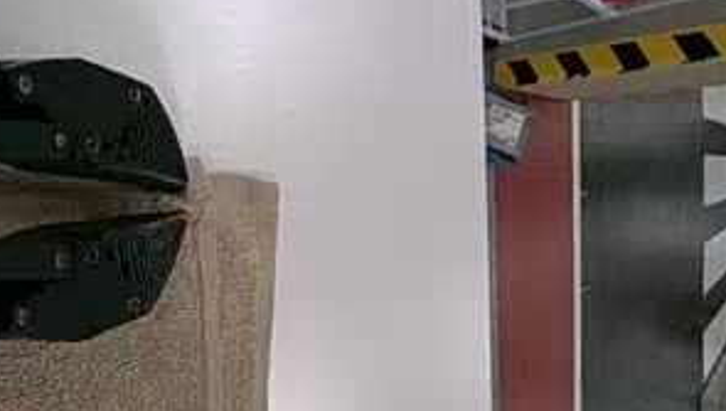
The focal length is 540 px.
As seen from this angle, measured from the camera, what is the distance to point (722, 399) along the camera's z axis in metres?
5.74

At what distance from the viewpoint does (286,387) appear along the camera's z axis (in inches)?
10.15

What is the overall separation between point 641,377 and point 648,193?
1.31 meters

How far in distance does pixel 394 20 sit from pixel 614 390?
11.637 ft

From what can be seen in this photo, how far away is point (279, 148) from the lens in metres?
0.25

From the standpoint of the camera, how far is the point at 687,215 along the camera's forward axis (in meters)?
4.88

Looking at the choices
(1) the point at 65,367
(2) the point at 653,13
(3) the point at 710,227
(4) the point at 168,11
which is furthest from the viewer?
(3) the point at 710,227

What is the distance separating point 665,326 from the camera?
4.25m

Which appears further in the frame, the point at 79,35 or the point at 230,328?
the point at 230,328

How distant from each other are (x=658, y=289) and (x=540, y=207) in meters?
2.29

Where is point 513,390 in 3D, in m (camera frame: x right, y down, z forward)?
(0.631, 0.777, 2.244)

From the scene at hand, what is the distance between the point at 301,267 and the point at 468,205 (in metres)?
0.16

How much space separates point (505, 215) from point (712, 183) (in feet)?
16.04

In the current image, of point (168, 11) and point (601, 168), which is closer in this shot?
point (168, 11)

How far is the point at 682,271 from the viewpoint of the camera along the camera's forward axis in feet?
15.47

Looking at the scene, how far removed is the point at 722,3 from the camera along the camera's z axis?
152.9cm

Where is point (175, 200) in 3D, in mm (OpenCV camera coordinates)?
(-75, -2, 213)

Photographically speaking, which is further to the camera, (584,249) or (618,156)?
(618,156)

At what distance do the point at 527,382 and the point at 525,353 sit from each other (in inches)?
5.73

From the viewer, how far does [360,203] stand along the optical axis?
0.29 metres

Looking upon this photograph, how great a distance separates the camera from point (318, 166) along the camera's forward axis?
270mm

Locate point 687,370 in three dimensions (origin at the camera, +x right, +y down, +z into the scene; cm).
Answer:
(301.1, 152.9, 490.9)

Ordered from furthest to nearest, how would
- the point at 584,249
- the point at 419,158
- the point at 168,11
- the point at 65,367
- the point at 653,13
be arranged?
the point at 584,249 → the point at 653,13 → the point at 419,158 → the point at 168,11 → the point at 65,367
